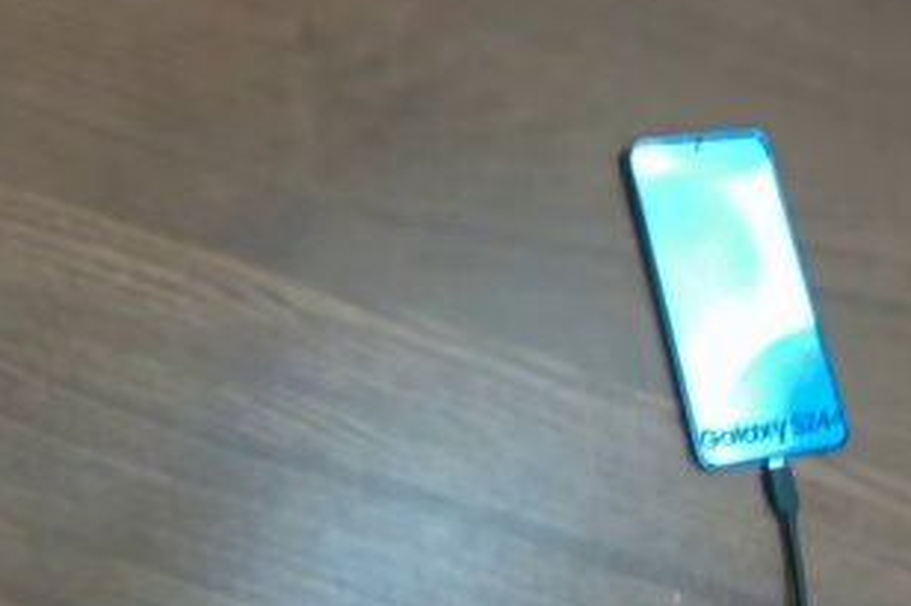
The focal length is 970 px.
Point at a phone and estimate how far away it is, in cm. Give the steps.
Position in the image: (755, 373)
Endpoints: (696, 135), (775, 457)
Size in the image = sqrt((775 - 696)**2 + (457 - 135)**2) = 332 px
True size ~ 15.6 cm
Depth = focal length * true size / size in the image = 970 * 15.6 / 332 = 45.6 cm
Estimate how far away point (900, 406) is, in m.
0.453
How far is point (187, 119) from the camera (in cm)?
43.2
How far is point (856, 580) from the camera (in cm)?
42.7
